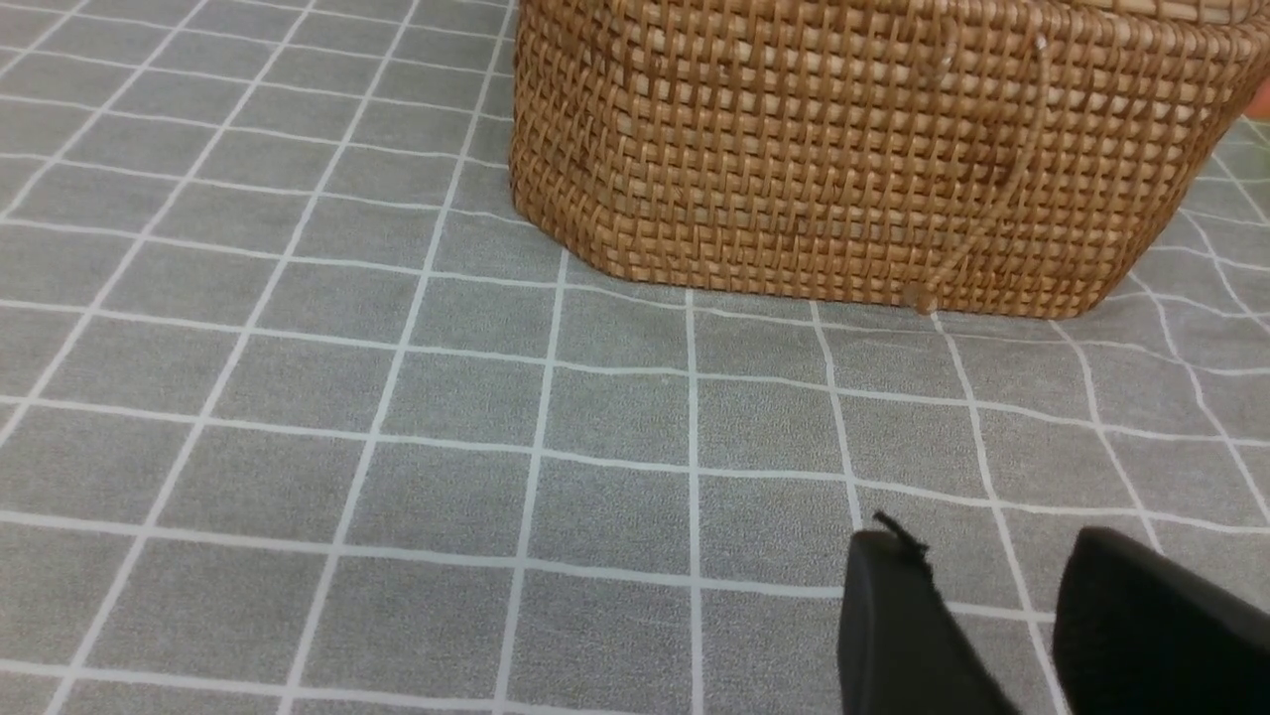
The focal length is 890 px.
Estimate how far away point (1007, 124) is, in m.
0.290
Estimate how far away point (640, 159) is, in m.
0.300
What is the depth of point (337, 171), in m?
0.357
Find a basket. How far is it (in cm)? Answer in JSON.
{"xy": [933, 155], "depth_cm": 29.8}
